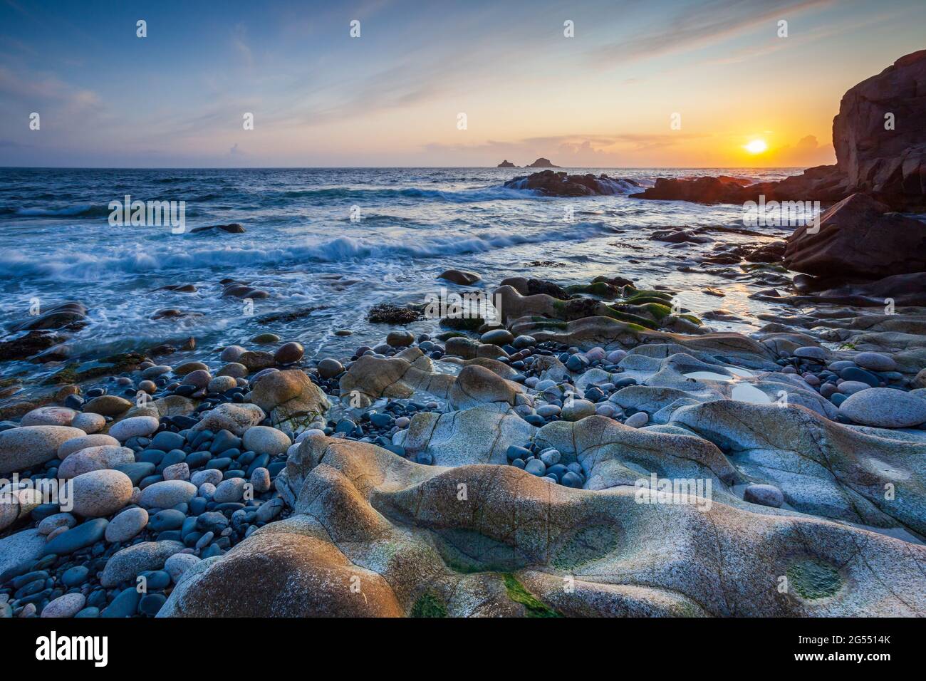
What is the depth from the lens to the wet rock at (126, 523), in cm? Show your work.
Edge pixels: (105, 539), (147, 511)
True span parallel to the image plane ≈ 38.1 cm
Apparent span = √((147 − 105)² + (539 − 511)²) = 50 px
Focal length ≈ 450 px
Depth = focal length × true span ÷ apparent span = 450 × 38.1 ÷ 50 = 342.9 cm
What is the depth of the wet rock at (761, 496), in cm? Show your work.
Edge pixels: (743, 491), (784, 498)
True span parallel to the image plane ≈ 29.6 cm
Apparent span = √((784 − 743)² + (498 − 491)²) = 42 px
Depth = focal length × true span ÷ apparent span = 450 × 29.6 ÷ 42 = 317.1 cm
